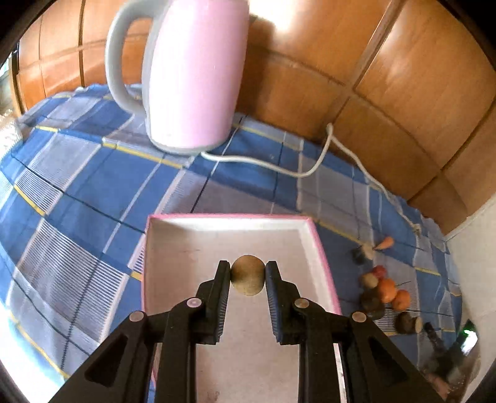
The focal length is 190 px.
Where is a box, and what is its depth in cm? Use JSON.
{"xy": [299, 248], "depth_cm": 23.5}
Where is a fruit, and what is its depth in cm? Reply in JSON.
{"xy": [248, 275], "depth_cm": 11.2}
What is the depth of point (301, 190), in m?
0.30
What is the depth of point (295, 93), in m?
0.33
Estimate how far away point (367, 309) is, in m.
0.20
